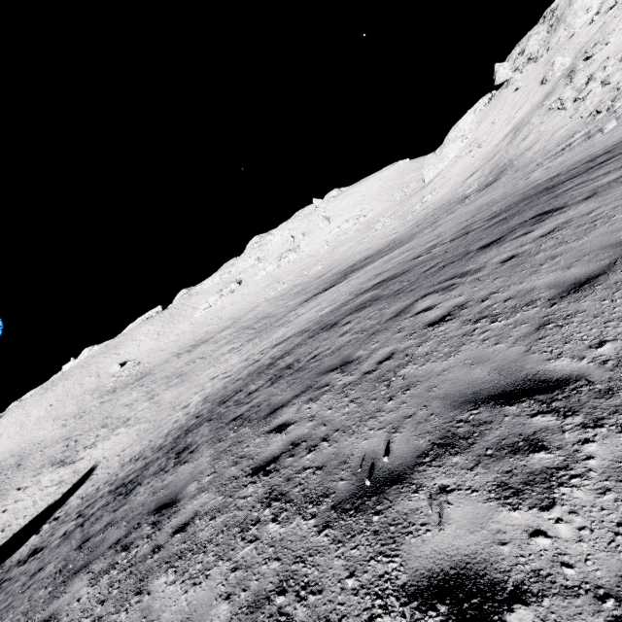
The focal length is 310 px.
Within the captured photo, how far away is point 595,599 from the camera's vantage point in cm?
157

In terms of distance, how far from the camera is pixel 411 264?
1459cm

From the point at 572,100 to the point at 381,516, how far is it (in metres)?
42.7

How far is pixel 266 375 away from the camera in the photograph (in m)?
11.6

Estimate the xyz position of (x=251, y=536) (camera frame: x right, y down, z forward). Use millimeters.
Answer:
(-641, 2422, 3334)

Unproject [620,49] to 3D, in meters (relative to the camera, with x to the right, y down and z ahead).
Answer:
(28.12, -23.79, 28.25)

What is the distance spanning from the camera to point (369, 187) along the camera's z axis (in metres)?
71.4

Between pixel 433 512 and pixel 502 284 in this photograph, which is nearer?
pixel 433 512

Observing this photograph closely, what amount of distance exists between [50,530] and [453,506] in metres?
25.4

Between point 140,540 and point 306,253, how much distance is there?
207 feet

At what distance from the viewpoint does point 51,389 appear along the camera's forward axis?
65125 millimetres

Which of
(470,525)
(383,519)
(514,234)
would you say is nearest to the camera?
(470,525)

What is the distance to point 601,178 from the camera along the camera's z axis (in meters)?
10.1

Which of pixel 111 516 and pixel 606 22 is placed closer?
pixel 111 516

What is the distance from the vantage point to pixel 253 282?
69.6m

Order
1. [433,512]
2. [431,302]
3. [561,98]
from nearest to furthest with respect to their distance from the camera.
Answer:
[433,512]
[431,302]
[561,98]

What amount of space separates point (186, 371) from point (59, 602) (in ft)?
118

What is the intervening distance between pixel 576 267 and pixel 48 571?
12043mm

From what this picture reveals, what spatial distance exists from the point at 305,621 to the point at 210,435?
273 inches

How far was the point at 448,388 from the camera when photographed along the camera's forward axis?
12.7 ft

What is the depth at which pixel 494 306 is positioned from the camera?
533 cm

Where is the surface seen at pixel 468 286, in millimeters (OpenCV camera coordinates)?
(3573, -561, 7035)
